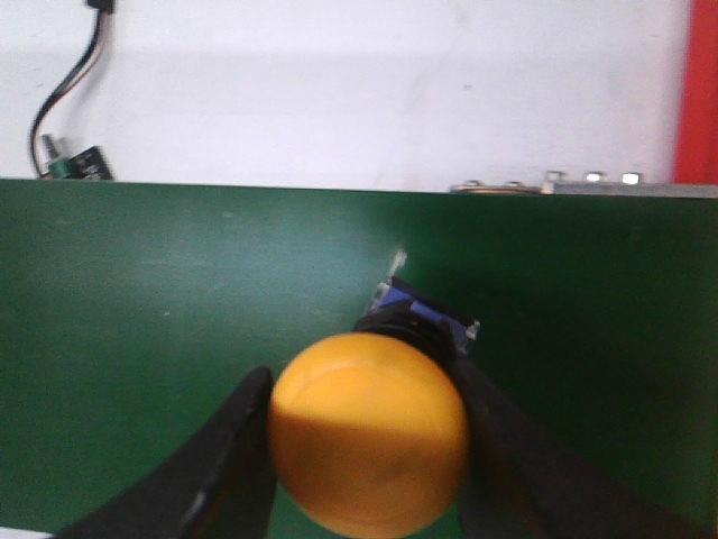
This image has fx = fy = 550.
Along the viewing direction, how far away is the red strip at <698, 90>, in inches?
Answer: 9.4
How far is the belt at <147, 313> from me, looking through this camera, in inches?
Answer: 9.0
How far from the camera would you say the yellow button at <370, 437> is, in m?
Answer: 0.092
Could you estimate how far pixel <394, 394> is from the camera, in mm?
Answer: 93
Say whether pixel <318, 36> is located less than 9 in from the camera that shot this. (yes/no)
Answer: No
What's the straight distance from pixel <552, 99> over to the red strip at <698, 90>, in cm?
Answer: 6.1
